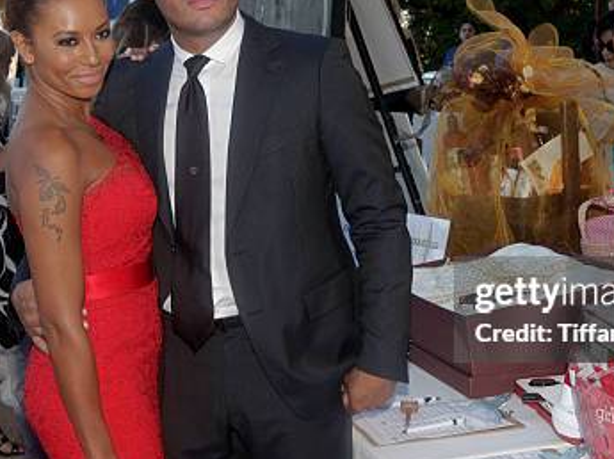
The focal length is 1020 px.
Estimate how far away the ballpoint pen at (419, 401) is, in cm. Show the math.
Edge pixels: (390, 404), (441, 399)
Actual span across the line of sight ≈ 10.1 cm
Span in the image = √((441 − 390)² + (404 − 399)²) = 51 px
Depth = focal length × actual span ÷ span in the image = 1020 × 10.1 ÷ 51 = 202.0 cm
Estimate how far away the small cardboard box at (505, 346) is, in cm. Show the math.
Edge pixels: (410, 345), (569, 354)
Actual span across the line of sight ≈ 31.3 cm
Span in the image = √((569 − 410)² + (354 − 345)²) = 159 px
Depth = focal length × actual span ÷ span in the image = 1020 × 31.3 ÷ 159 = 200.8 cm
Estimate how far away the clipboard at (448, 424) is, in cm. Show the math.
Edge pixels: (356, 429), (510, 410)
Actual span across the line of sight ≈ 28.6 cm
Span in the image = √((510 − 356)² + (429 − 410)²) = 155 px
Depth = focal length × actual span ÷ span in the image = 1020 × 28.6 ÷ 155 = 188.2 cm
